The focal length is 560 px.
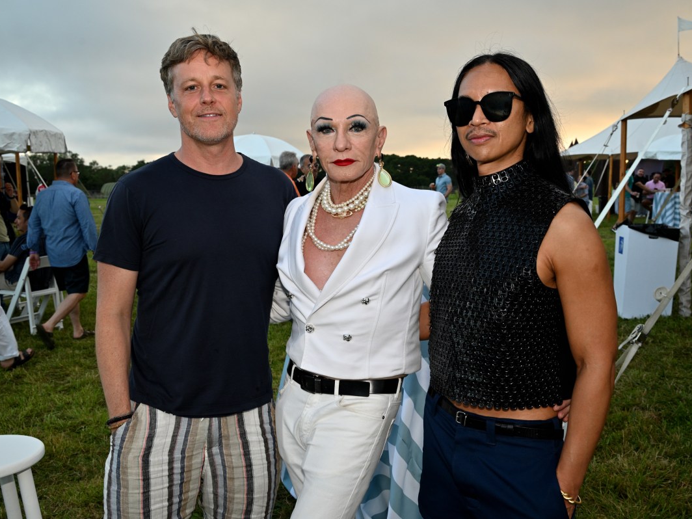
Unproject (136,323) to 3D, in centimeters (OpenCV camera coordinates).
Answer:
(-84, 26, 226)

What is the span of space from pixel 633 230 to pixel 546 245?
24.0ft

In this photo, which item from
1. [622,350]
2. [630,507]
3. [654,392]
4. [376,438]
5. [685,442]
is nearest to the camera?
[376,438]

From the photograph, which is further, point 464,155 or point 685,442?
point 685,442

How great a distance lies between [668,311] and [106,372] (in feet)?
26.6

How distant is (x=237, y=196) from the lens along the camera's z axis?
229cm

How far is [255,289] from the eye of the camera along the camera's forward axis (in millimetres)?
2258

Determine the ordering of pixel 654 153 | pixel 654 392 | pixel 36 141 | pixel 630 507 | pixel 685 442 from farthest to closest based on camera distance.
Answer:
pixel 654 153 > pixel 36 141 > pixel 654 392 > pixel 685 442 > pixel 630 507

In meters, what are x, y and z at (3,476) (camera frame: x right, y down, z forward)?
(-1.43, 0.91, 2.34)

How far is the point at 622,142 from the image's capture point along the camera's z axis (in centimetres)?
1057

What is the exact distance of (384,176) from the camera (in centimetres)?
226

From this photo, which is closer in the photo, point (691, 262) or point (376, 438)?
point (376, 438)

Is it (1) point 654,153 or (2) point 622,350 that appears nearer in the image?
(2) point 622,350

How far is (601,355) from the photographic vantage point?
1.67m

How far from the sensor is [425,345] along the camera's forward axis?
2.98 meters

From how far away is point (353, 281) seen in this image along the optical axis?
2041mm

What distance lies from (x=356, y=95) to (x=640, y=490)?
320 centimetres

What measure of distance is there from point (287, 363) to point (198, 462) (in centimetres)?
52

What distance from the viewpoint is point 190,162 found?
2291mm

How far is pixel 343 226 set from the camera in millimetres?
2301

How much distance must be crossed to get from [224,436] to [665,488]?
3.05m

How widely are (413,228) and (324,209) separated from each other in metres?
0.46

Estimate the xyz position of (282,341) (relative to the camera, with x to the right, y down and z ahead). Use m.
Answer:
(-0.81, 1.05, 7.11)
